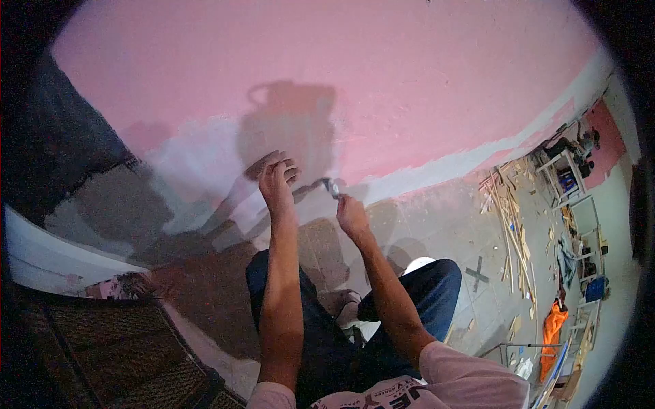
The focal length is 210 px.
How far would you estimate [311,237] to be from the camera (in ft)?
3.754

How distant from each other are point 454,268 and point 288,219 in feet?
1.796

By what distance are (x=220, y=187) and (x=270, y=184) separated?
0.661 ft

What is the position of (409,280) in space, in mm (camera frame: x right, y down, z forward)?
(257, 212, 596)

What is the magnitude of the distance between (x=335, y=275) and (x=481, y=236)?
4.308 feet

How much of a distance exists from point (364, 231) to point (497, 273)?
172.3cm

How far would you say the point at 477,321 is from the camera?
1.105 m

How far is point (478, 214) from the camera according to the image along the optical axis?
4.914 ft

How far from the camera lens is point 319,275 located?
1069mm

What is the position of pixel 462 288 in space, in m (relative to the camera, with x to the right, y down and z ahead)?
(0.976, 0.548, 1.209)

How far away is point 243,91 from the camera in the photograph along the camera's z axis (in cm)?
26.2

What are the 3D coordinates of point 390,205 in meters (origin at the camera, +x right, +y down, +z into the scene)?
(0.400, -0.046, 1.295)

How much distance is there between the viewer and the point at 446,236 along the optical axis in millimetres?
1316

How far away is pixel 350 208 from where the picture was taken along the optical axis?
0.503 m

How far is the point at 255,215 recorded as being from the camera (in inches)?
30.19

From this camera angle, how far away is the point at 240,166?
1.458 ft

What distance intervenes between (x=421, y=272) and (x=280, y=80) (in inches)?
25.23
